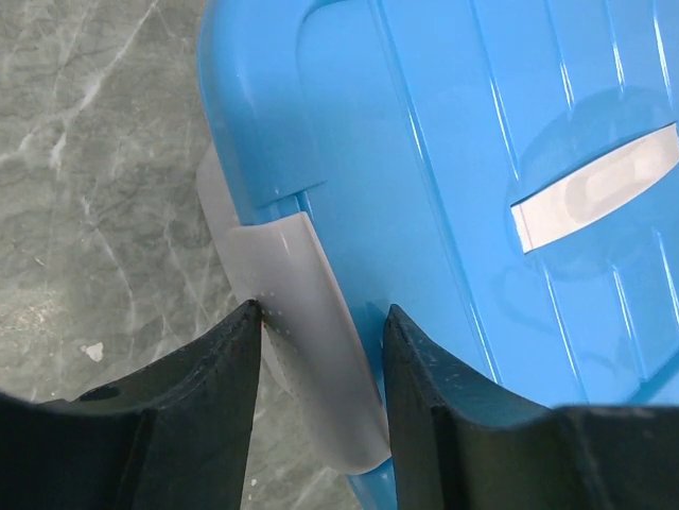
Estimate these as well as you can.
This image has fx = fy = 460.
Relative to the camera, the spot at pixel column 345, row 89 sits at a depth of 14.2cm.
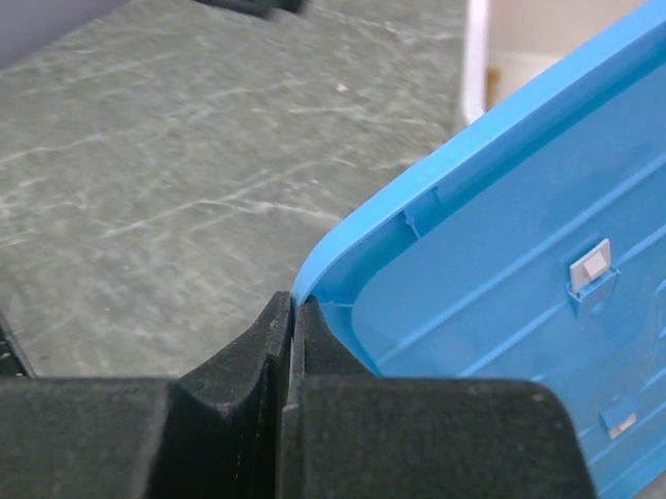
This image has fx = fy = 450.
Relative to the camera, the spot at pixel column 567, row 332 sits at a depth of 20.4cm.
